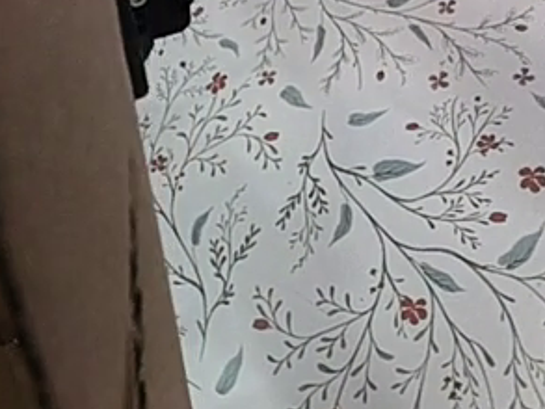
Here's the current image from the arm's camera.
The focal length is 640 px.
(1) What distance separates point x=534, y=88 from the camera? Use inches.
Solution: Approximately 14 in.
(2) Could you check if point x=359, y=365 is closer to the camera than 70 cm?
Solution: Yes
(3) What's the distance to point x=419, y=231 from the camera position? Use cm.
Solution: That's 35 cm.
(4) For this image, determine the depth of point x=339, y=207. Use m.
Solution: Around 0.38 m.
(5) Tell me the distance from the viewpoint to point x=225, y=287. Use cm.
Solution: The depth is 39 cm.
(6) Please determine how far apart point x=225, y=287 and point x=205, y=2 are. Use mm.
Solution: About 279 mm apart.
